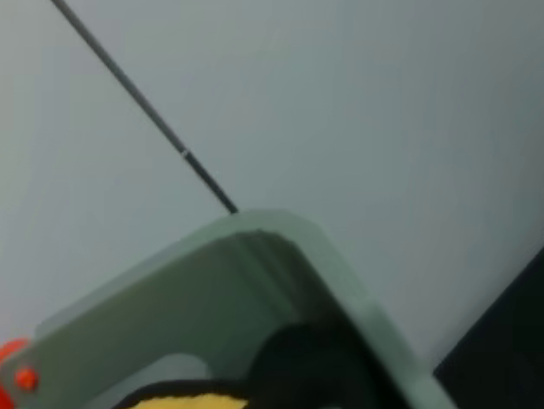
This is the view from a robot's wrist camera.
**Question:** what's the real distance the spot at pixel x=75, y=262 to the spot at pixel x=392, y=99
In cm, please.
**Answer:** 19.8 cm.

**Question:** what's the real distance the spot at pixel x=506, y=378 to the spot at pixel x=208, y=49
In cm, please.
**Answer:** 24.0 cm.

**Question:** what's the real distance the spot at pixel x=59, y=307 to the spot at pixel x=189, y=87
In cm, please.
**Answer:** 12.9 cm.

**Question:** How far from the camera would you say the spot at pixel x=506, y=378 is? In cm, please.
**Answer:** 58.8 cm.

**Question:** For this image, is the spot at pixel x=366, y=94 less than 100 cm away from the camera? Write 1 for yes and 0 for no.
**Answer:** 1

